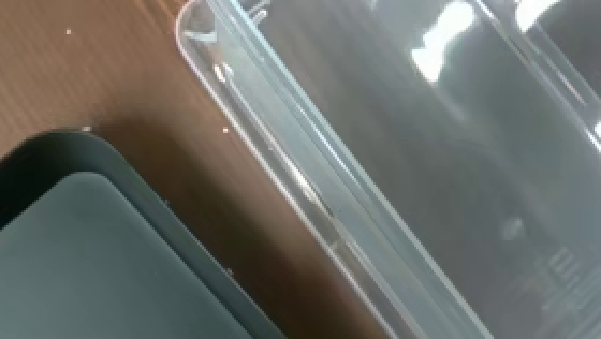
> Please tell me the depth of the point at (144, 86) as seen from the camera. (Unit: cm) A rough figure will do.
30 cm.
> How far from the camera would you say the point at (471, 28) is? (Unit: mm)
323 mm.
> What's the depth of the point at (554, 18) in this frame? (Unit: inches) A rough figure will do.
13 in.
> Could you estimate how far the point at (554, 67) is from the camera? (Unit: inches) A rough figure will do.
13 in.
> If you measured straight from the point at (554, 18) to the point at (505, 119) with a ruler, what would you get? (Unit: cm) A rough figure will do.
6 cm.
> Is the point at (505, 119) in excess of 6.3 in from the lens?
Yes.
